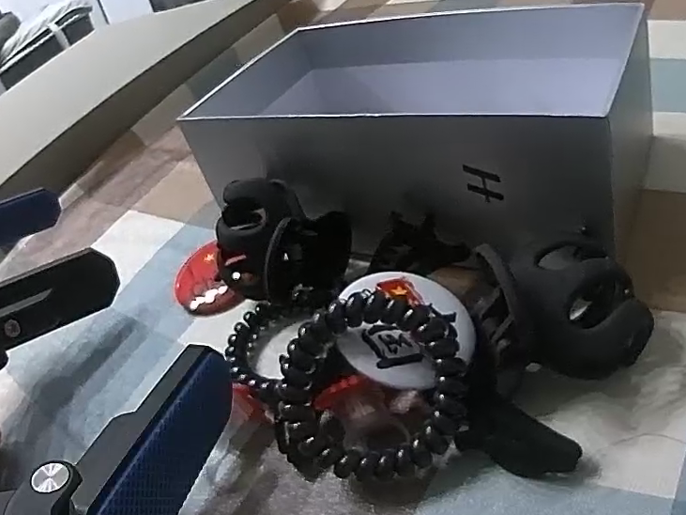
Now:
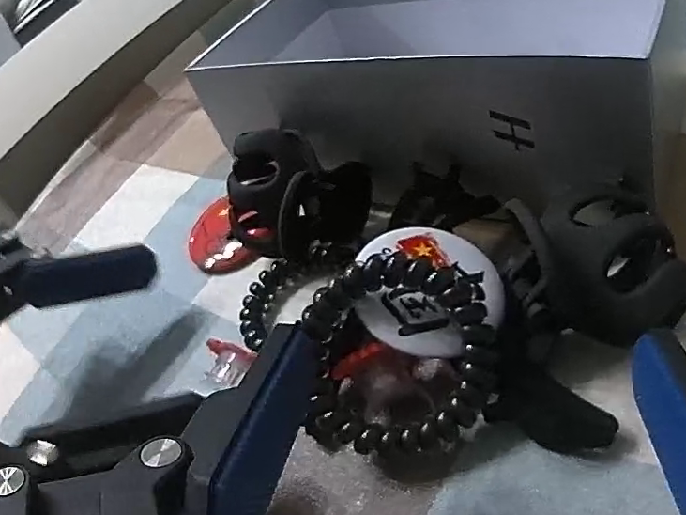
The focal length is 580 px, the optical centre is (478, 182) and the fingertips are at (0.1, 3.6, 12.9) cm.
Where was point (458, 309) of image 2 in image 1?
[432, 343]
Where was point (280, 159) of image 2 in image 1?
[266, 207]
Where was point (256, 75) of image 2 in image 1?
[245, 128]
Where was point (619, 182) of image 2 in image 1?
[582, 231]
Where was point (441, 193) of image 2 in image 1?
[416, 241]
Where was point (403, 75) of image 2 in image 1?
[383, 132]
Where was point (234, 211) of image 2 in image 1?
[221, 255]
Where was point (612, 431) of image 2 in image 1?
[576, 457]
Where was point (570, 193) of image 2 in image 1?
[535, 240]
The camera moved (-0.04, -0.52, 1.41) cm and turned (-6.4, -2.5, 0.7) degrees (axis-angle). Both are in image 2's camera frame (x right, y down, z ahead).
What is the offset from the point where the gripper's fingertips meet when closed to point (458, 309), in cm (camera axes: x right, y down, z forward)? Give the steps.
Match in image 1: (432, 343)
Lens distortion: too large to triangulate
Depth by eye ≈ 14.1 cm
Right of the camera = (x - centre x) · depth / focal length = (458 - 478) · 14.1 / 580 = -0.5 cm
Down from the camera = (y - centre y) · depth / focal length = (309 - 182) · 14.1 / 580 = 3.1 cm
From the fingertips = (right, down, depth) - fingertips = (-0.5, 3.1, 14.1) - (0.1, 3.6, 12.9) = (-0.6, -0.5, 1.2) cm
Is that point where the fingertips would close? maybe
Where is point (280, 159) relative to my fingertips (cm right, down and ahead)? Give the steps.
Match in image 1: (266, 207)
Lens distortion: too large to triangulate
Depth by eye ≈ 18.6 cm
Right of the camera ≈ -6.6 cm
Down from the camera ≈ -0.8 cm
From the fingertips = (right, down, depth) - fingertips = (-6.6, -0.8, 18.6) - (0.1, 3.6, 12.9) = (-6.7, -4.4, 5.7) cm
Is that point where the fingertips would close? no
